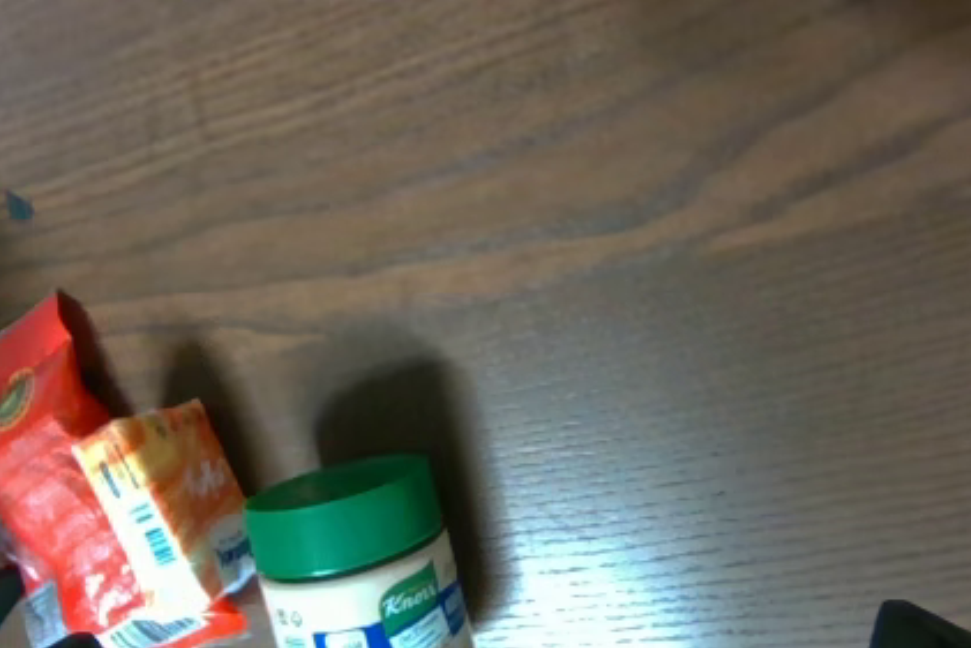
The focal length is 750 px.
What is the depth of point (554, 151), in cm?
25.0
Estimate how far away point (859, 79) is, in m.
0.221
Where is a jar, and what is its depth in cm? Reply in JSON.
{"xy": [351, 547], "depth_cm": 23.1}
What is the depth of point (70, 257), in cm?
31.2
